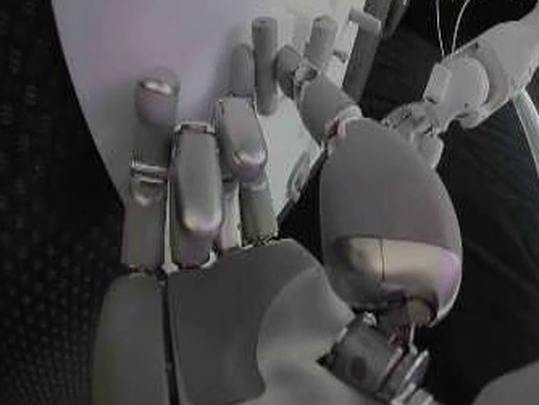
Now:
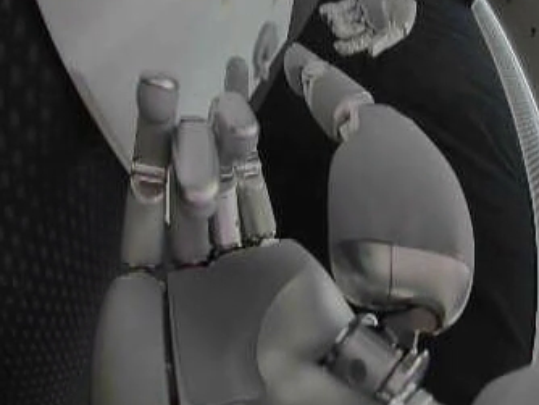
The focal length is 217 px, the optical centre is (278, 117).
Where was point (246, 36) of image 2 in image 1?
[282, 173]
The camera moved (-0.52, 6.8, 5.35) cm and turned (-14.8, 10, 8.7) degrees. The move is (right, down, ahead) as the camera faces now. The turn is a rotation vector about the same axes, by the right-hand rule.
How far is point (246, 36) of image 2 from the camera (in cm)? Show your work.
Match in image 1: (282, 173)
Lens distortion: too large to triangulate
Depth by eye ≈ 26.1 cm
